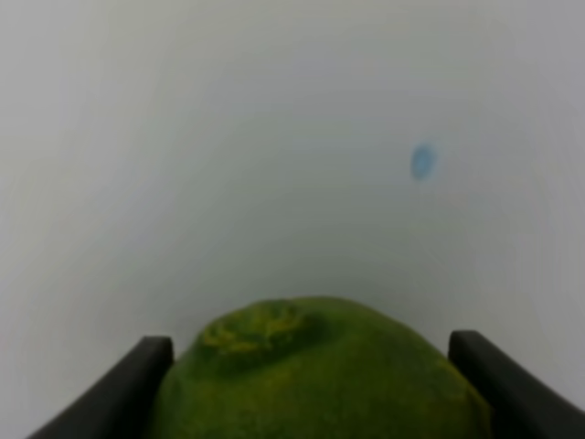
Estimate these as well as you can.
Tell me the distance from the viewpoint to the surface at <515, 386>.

Somewhere near 9.1 centimetres.

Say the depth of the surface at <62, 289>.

It's 14.2 centimetres away.

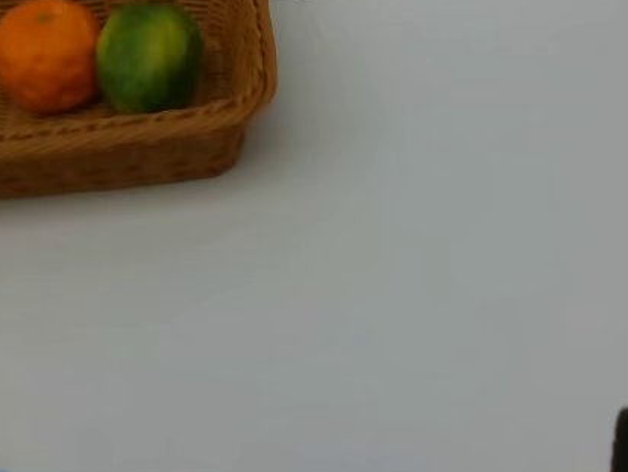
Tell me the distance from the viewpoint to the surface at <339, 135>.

Somewhere near 57.5 centimetres.

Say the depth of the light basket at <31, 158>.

It's 50.7 centimetres away.

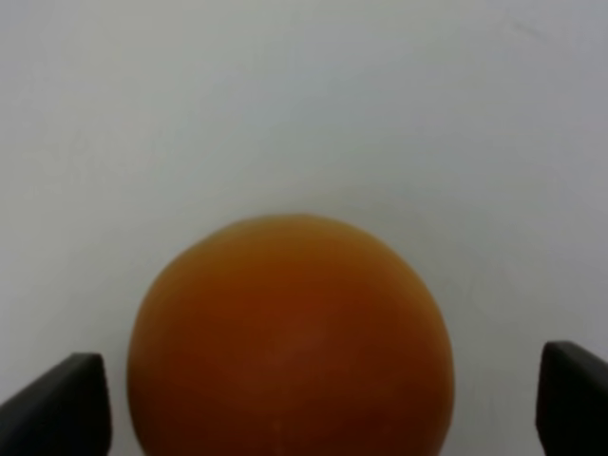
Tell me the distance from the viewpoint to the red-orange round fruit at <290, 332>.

Somewhere near 10.8 centimetres.

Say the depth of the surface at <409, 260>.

It's 14.9 centimetres away.

